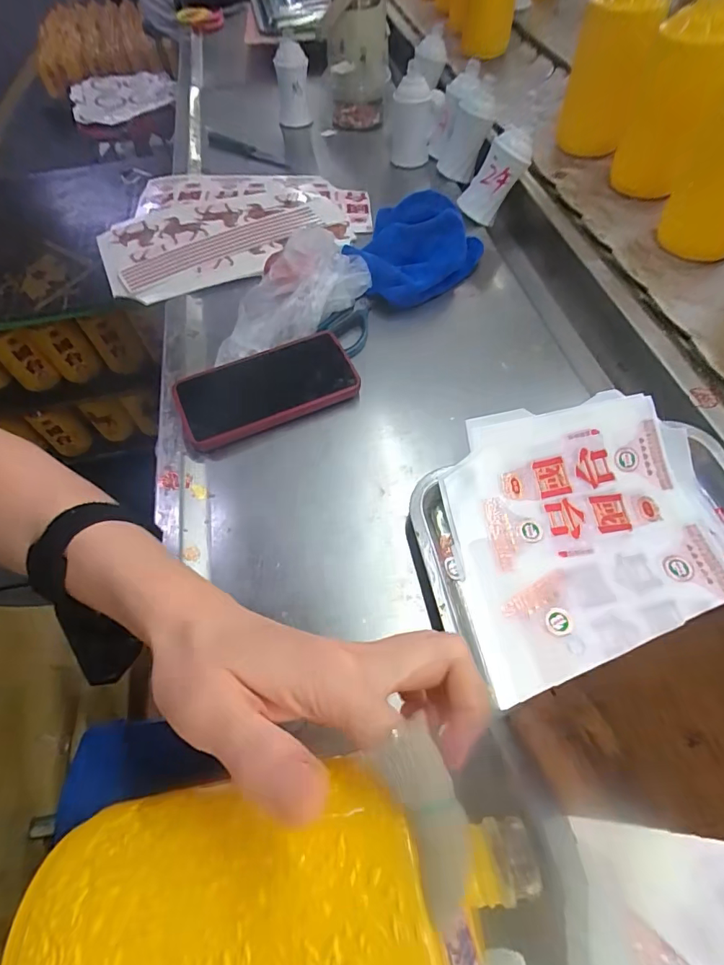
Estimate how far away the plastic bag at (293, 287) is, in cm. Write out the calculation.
Edges: (331, 233), (217, 366)
Physical size across the line of sight: about 17.8 cm
Apparent size = sqrt((331 - 217)^2 + (366 - 233)^2) = 175 px
Focal length: about 460 px
Depth = focal length * physical size / apparent size = 460 * 17.8 / 175 = 46.8 cm
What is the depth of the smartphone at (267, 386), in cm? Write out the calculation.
Edges: (180, 422), (351, 361)
Physical size across the line of sight: about 17.5 cm
Apparent size = sqrt((351 - 180)^2 + (422 - 361)^2) = 182 px
Depth = focal length * physical size / apparent size = 460 * 17.5 / 182 = 44.2 cm
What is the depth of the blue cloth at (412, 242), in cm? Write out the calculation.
Edges: (369, 296), (472, 235)
Physical size across the line of sight: about 14.1 cm
Apparent size = sqrt((472 - 369)^2 + (296 - 235)^2) = 120 px
Depth = focal length * physical size / apparent size = 460 * 14.1 / 120 = 54.0 cm
